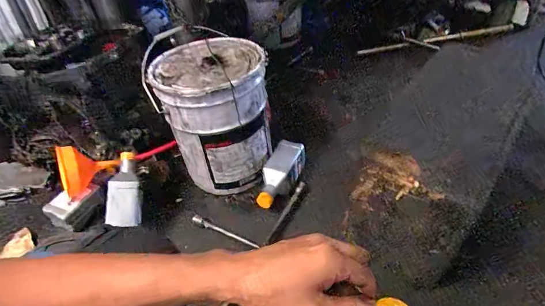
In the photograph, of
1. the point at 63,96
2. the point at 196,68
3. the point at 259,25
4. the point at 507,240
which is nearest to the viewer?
the point at 507,240

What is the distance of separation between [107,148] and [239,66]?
59.9 centimetres

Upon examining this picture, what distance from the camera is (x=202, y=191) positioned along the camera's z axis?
1031 millimetres

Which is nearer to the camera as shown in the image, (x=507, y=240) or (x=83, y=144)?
(x=507, y=240)

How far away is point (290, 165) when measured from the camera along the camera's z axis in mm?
999

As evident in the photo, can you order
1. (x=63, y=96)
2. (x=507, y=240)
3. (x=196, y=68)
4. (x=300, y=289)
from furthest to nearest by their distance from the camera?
(x=63, y=96) > (x=196, y=68) > (x=507, y=240) > (x=300, y=289)

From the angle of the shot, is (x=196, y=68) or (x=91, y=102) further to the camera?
(x=91, y=102)

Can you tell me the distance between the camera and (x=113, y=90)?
1.059 meters

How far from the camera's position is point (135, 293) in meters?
0.296

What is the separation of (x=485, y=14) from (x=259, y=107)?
1.323m

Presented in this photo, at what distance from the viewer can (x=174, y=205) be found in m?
1.049

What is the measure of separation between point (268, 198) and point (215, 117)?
28.3 cm

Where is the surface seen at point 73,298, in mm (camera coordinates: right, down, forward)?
(-166, 122, 288)

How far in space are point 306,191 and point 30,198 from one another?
0.861 meters

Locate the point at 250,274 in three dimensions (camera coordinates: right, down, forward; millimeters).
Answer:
(-19, 105, 298)

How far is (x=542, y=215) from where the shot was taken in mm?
775

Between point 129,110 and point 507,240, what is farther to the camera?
point 129,110

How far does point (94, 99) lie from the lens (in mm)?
1060

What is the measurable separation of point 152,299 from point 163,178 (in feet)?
2.565

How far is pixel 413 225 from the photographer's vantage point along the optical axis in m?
0.819

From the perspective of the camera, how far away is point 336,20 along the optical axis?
126.0 cm

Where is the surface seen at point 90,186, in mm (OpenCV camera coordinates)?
(-520, 95, 986)

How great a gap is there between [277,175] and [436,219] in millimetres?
413
